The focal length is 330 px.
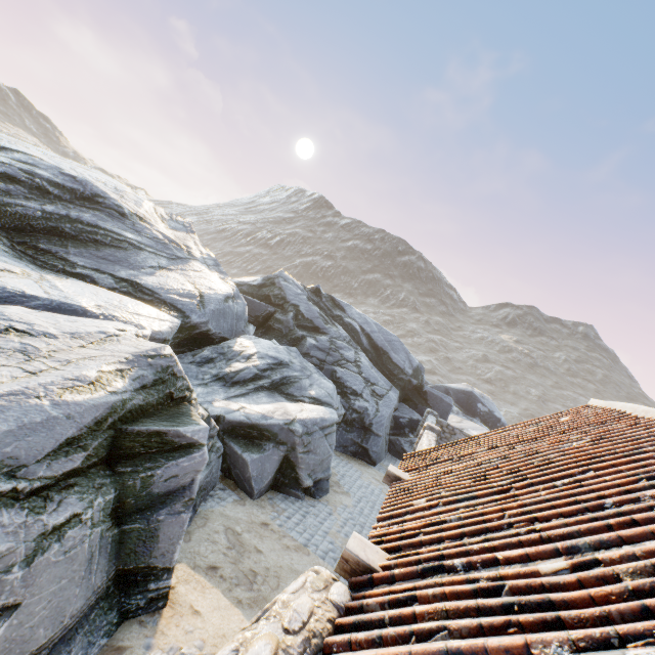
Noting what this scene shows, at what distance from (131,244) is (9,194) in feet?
11.4

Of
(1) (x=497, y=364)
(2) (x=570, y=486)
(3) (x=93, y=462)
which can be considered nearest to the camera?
(2) (x=570, y=486)

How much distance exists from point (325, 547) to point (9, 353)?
7743 millimetres

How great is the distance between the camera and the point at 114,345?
5.48 metres

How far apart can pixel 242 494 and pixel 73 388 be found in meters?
6.15

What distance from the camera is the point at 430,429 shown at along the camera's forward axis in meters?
13.1

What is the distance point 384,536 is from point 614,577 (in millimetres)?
2244

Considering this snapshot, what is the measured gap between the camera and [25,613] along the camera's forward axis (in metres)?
3.15

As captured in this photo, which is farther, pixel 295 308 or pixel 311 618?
pixel 295 308

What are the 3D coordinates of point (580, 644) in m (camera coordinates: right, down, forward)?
(1.33, 1.66, 1.72)

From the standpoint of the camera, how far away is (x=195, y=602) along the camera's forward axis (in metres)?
5.41

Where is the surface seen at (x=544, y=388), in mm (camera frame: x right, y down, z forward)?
(46028, 12888, 69312)

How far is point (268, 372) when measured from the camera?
12.4 metres

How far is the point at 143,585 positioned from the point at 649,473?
669cm

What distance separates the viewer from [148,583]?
16.4 feet

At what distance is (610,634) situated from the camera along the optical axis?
5.57 feet

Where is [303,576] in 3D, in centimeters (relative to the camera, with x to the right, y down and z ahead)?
(-21, 213, 279)

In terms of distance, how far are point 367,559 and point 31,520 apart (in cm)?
329

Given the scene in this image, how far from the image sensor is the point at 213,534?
22.9 ft

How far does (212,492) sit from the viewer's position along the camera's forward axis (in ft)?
27.3

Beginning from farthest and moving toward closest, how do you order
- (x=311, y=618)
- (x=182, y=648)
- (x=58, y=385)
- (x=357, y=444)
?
(x=357, y=444) → (x=182, y=648) → (x=58, y=385) → (x=311, y=618)

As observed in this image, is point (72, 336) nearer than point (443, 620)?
No
